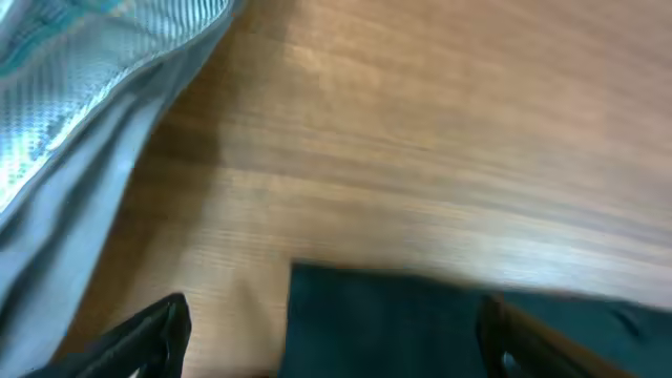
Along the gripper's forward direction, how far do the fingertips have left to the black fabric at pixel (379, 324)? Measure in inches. 1.8 in.
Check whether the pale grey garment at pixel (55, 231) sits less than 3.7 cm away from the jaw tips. no
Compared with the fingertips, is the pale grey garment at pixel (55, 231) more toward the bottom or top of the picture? The pale grey garment at pixel (55, 231) is closer to the top edge than the fingertips.
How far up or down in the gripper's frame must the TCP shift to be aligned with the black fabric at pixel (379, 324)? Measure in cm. The gripper should go 5.6 cm down.
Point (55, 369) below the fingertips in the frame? Yes.
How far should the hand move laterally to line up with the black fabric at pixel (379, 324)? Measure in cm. It comes to 2.1 cm to the right.
